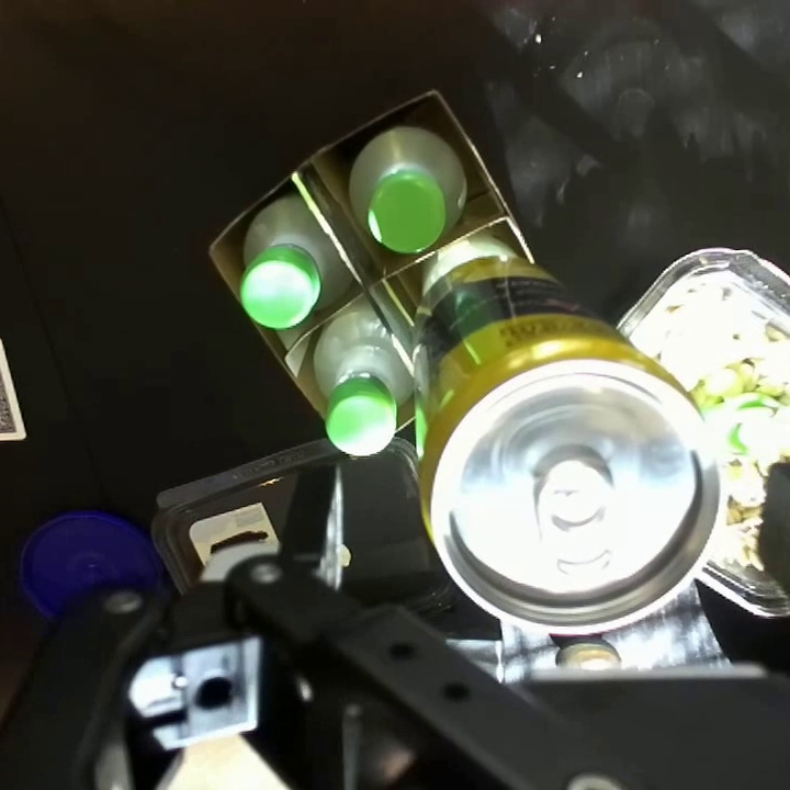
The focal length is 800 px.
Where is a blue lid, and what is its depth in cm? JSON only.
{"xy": [89, 552], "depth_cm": 50.8}
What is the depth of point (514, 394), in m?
0.174
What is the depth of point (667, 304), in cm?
37.8
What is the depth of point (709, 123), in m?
0.413
